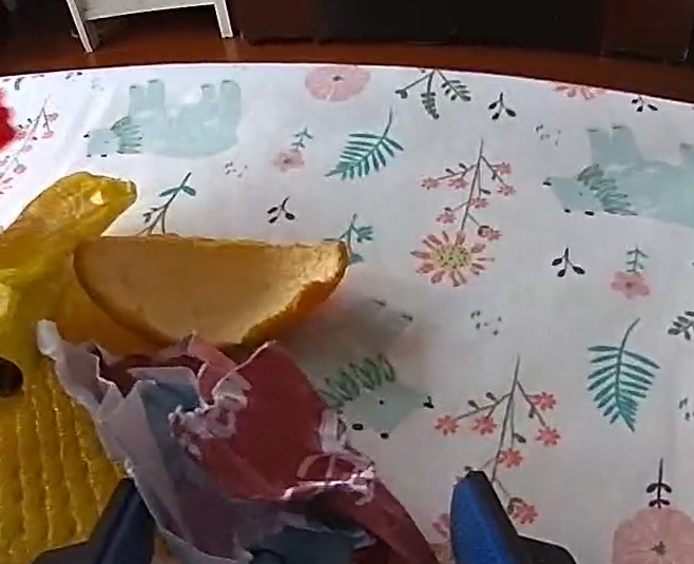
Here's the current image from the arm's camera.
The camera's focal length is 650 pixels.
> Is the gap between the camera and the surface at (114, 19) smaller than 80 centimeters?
No.
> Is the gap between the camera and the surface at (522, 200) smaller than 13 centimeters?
No.
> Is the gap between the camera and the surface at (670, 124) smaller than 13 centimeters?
No.
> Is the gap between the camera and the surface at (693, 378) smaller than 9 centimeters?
No.
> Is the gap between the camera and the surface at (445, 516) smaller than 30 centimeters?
Yes.
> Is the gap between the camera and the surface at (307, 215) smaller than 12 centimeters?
No.
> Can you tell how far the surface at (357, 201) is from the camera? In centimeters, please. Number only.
20.2
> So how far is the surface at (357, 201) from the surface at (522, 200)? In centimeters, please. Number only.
5.2
